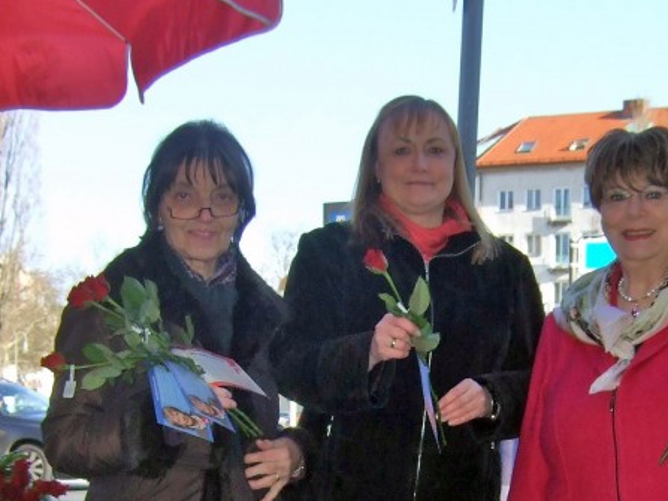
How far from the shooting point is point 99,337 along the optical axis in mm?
3168

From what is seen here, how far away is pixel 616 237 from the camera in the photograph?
3186mm

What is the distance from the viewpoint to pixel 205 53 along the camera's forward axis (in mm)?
3903

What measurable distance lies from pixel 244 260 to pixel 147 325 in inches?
24.0

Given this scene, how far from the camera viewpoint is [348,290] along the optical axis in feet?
11.3

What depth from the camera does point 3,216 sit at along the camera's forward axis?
3671 cm

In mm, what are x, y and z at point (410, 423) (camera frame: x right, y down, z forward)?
(186, 425, 3357)

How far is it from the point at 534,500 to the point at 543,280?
74.4m

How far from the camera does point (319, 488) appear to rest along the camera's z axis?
3367 millimetres

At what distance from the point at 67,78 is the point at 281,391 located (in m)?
1.37

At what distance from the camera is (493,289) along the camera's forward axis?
11.4 feet

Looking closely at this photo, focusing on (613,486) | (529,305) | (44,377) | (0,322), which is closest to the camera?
(613,486)

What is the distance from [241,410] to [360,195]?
0.66 m

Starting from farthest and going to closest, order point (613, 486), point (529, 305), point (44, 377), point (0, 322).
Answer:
point (44, 377)
point (0, 322)
point (529, 305)
point (613, 486)

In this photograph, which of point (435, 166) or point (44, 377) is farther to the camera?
point (44, 377)

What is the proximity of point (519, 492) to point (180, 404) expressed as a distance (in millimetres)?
870

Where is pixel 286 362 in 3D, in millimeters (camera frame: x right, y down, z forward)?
(-119, 279, 3388)

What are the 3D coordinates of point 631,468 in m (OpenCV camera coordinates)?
(0.64, 0.47, 2.97)

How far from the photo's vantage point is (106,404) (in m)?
3.12

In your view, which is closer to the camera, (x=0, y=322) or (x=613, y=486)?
(x=613, y=486)

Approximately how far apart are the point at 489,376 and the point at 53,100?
1.75m

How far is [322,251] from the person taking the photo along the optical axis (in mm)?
3462
